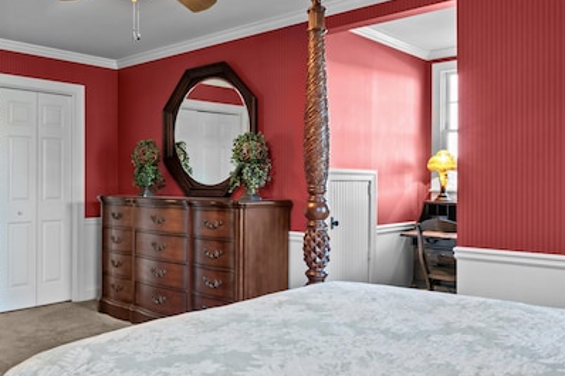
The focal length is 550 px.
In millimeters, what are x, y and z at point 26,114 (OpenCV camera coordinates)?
(-2420, -700, 4966)

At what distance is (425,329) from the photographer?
174 cm

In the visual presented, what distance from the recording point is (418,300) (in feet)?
7.15

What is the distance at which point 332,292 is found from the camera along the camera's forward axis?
7.49 ft

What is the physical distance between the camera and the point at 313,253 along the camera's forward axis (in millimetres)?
2719

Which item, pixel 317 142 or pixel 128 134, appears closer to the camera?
pixel 317 142

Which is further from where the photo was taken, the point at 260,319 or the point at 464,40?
the point at 464,40

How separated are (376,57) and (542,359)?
3.71 metres

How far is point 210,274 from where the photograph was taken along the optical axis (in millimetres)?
4021

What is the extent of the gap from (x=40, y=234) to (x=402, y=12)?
3.74 meters

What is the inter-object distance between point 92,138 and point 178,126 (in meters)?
1.06

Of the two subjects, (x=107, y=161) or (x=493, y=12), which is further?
(x=107, y=161)

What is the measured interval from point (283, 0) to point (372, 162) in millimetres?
1582

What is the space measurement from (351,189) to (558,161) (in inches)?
65.4

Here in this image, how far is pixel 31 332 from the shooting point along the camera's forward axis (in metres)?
4.15

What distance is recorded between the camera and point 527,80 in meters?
3.20

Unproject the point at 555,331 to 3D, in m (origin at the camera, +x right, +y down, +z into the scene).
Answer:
(0.82, 0.44, 1.76)

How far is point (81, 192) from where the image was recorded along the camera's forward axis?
17.7 feet

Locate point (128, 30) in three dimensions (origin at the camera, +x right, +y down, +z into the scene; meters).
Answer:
(-1.29, -1.32, 4.51)

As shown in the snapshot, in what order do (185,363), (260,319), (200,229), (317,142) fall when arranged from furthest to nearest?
(200,229) → (317,142) → (260,319) → (185,363)

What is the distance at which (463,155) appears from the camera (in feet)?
11.2

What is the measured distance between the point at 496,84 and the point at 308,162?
129cm

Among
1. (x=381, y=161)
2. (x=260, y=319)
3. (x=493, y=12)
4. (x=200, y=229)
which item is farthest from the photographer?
(x=381, y=161)
